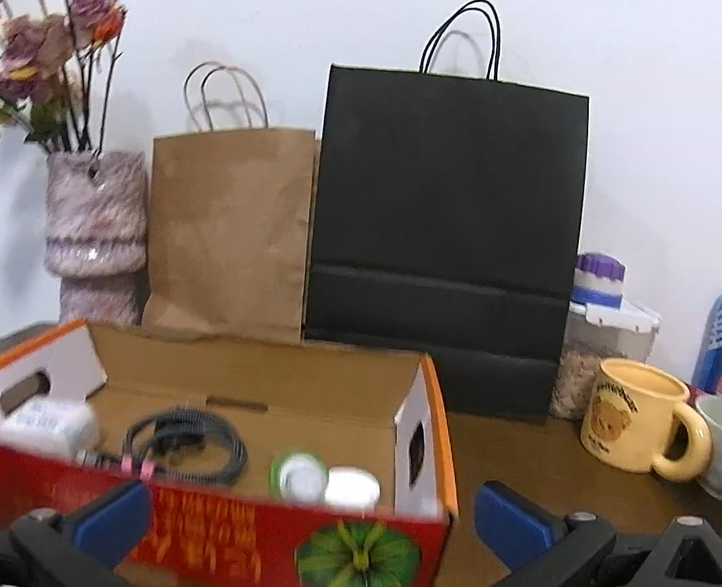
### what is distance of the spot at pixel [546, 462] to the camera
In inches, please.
Estimated at 15.3 in.

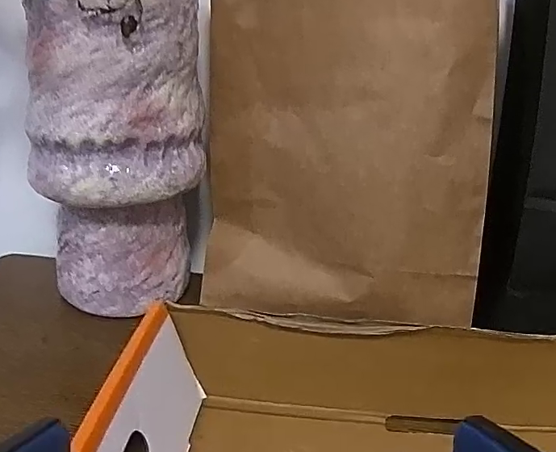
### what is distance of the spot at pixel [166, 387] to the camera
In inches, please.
Estimated at 11.7 in.

